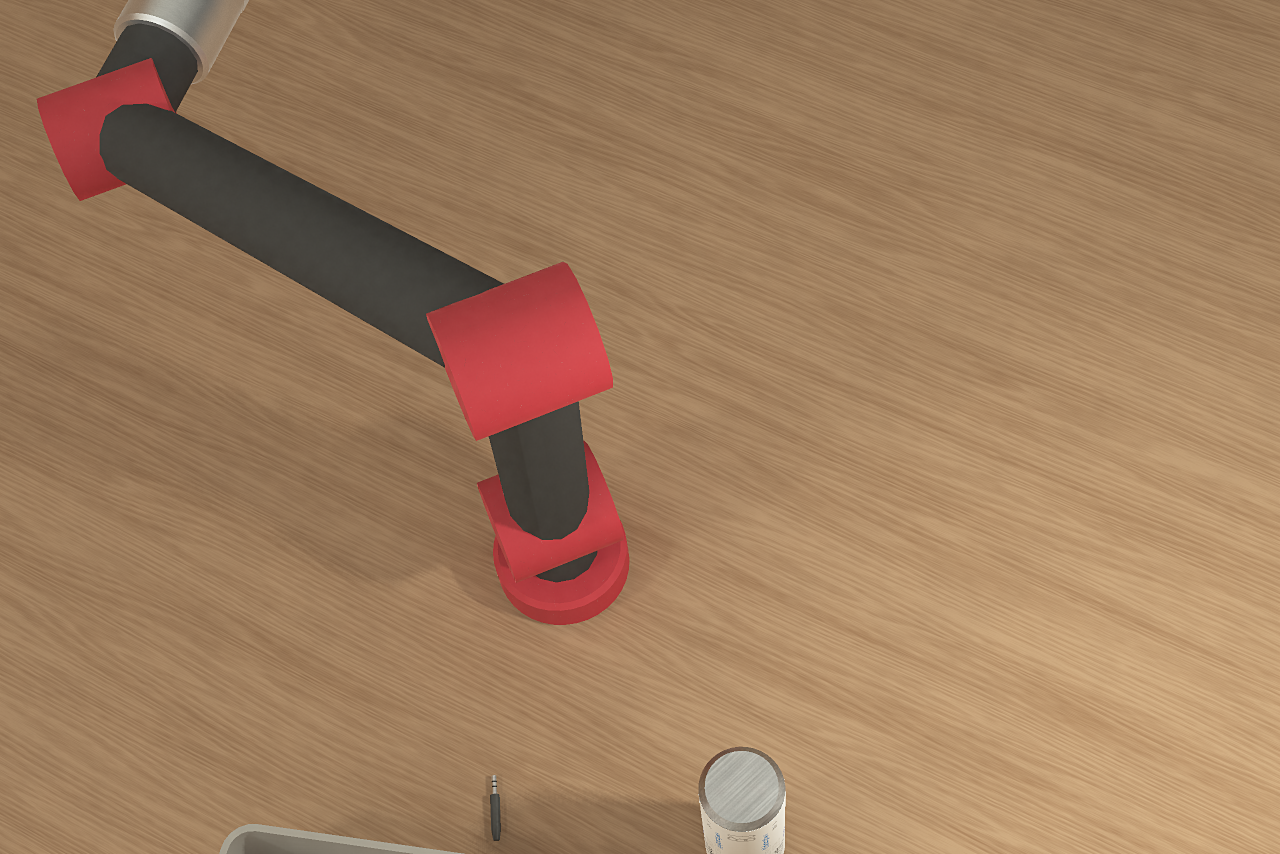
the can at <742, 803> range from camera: 1.12 meters.
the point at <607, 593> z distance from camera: 1.31 meters.
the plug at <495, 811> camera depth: 1.26 meters.
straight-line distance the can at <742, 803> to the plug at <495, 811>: 0.21 meters.
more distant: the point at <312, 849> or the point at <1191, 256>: The point at <1191, 256>.
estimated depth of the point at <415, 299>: 1.01 meters.
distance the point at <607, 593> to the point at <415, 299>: 0.36 meters.
